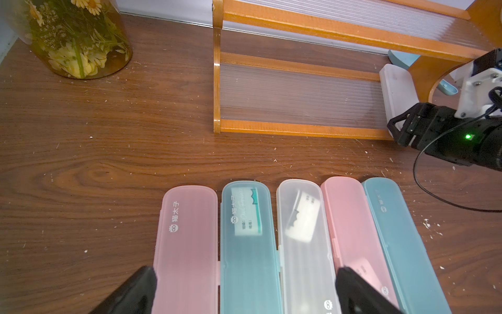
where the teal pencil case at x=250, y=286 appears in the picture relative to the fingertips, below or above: below
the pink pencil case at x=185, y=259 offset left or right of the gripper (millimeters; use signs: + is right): -80
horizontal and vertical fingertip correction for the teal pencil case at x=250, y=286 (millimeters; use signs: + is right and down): -2, +128
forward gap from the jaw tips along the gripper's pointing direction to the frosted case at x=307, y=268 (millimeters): 95
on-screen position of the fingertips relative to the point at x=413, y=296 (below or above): above
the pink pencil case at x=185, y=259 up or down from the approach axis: down
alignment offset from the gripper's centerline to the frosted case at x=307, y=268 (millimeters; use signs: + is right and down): +76, +131
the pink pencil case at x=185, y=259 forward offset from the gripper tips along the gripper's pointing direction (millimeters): 84
